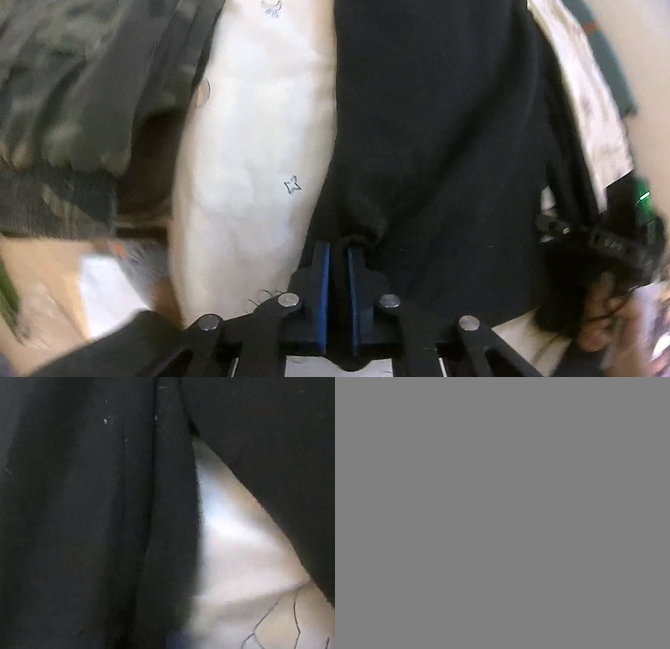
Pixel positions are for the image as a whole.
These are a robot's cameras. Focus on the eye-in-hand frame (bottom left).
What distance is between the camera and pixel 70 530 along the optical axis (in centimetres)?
13.3

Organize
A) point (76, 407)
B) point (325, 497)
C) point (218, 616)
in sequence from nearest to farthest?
point (325, 497), point (218, 616), point (76, 407)

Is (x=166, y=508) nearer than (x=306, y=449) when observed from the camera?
No

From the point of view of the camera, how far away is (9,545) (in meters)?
0.153

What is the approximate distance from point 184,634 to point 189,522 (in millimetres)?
41

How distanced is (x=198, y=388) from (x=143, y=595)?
0.085m

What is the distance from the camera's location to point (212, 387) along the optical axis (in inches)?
4.00

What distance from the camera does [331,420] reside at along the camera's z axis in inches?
2.85

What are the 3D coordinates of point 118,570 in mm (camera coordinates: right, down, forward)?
(-20, 23, 112)

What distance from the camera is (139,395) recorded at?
11.7 centimetres

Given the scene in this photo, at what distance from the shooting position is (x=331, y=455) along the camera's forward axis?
0.072 metres

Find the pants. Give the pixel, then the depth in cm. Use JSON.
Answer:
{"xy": [69, 490], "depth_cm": 13.7}

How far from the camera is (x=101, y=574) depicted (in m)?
0.116

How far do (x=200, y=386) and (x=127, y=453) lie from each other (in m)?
0.041

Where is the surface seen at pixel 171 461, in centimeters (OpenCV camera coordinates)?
(0.2, -2.0, 10.9)

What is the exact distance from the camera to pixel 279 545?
0.283ft

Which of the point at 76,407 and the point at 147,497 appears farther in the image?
the point at 76,407

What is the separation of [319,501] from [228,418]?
0.042 meters
